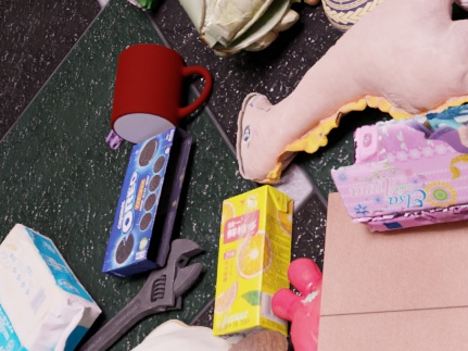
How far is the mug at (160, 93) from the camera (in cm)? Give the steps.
Opposite edges: (113, 91), (211, 91)
Real size ≈ 10.4 cm
Size in the image = 211 - 113 = 98 px
Focal length ≈ 1000 px
Distance = focal length · real size / size in the image = 1000 · 10.4 / 98 = 106.1 cm
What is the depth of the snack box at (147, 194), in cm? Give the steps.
Opposite edges: (165, 130), (130, 276)
Real size ≈ 15.4 cm
Size in the image = √((165 - 130)² + (276 - 130)²) = 150 px
Distance = focal length · real size / size in the image = 1000 · 15.4 / 150 = 102.7 cm
